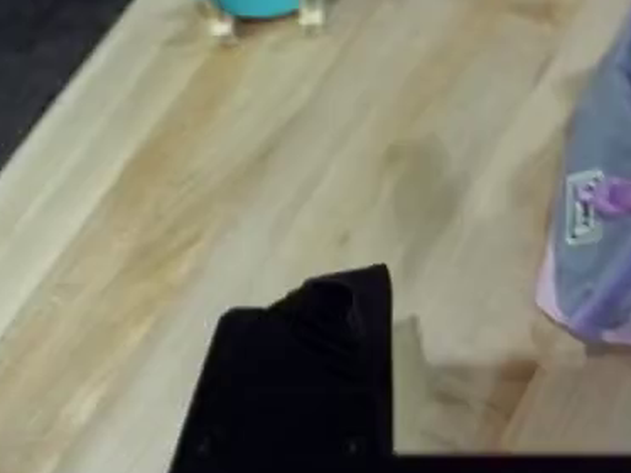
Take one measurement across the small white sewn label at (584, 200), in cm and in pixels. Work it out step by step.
Actual size ≈ 4.1 cm
Edges: (584, 171), (584, 244)
Size in the image = 244 − 171 = 73 px
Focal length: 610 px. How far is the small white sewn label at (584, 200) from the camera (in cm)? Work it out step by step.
Distance = focal length × actual size / size in the image = 610 × 4.1 / 73 = 34.3 cm
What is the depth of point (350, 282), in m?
0.176
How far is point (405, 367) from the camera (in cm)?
37.1
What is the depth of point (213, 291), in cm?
40.4
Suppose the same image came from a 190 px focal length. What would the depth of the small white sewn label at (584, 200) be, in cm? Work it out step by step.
Distance = focal length × actual size / size in the image = 190 × 4.1 / 73 = 10.7 cm
